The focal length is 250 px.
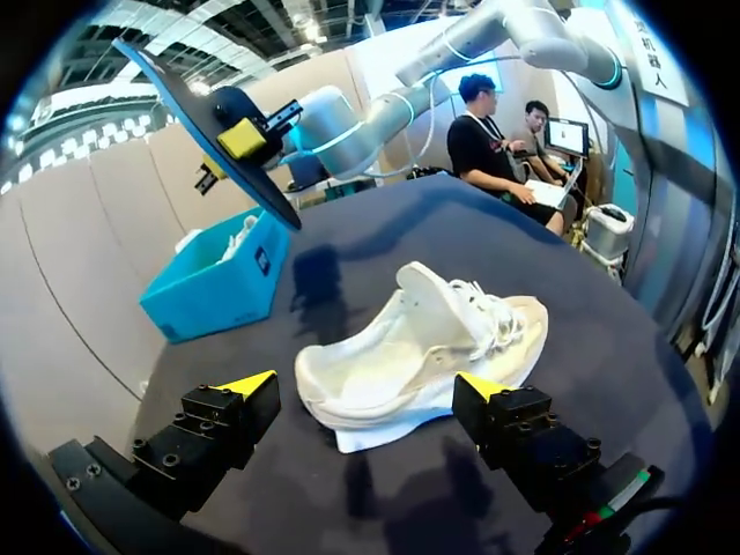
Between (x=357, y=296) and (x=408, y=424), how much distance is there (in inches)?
10.02

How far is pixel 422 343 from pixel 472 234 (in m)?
0.37

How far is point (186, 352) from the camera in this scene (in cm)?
40.8

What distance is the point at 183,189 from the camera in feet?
5.94

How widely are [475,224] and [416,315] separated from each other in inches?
16.16

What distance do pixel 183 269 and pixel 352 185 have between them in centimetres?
142.6

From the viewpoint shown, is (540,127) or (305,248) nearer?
(305,248)

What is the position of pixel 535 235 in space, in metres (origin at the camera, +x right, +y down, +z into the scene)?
(0.375, -0.107, 0.443)

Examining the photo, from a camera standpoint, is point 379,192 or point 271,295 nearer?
point 271,295

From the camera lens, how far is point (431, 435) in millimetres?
213

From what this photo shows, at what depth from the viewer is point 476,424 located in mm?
83

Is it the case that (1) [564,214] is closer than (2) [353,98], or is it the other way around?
(1) [564,214]

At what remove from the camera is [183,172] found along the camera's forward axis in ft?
5.75

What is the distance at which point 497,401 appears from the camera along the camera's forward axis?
7.2 centimetres

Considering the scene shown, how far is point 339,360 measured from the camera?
0.22 m

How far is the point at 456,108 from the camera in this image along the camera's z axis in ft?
5.39

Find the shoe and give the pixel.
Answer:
(428, 348)

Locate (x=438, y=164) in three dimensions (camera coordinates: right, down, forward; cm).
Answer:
(66.5, -110.5, 202.0)
